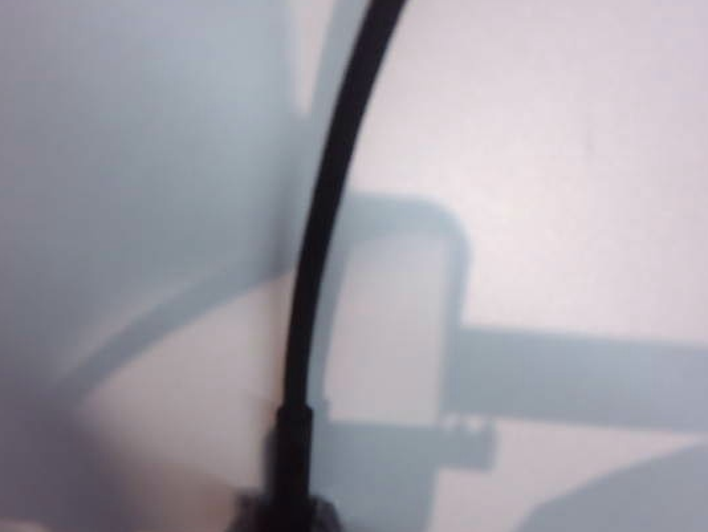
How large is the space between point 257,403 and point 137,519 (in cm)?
3.3

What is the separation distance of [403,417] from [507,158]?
4.1 centimetres

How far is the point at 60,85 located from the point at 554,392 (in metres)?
0.077

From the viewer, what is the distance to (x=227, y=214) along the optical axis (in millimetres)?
79

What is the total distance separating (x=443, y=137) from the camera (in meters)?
0.075

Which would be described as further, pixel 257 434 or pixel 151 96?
pixel 257 434

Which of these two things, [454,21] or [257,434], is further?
[257,434]

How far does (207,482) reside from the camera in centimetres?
9.7

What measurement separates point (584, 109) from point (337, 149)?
3.0 cm

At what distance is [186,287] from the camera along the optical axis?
0.083 meters

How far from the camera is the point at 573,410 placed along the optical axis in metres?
0.090

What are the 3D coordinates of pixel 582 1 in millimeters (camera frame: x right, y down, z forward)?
(25, -29, 68)

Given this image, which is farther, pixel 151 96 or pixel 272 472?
pixel 272 472

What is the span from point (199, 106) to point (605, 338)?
62 millimetres

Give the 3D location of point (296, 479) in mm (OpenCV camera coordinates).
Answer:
(-9, 33, 92)

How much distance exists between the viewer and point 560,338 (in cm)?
8.5

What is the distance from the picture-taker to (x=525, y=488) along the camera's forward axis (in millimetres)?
96

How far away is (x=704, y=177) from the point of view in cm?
7.6

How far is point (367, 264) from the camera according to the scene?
8.2 cm

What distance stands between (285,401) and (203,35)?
0.051 metres

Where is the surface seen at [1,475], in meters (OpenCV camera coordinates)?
(-0.058, 0.035, 0.098)
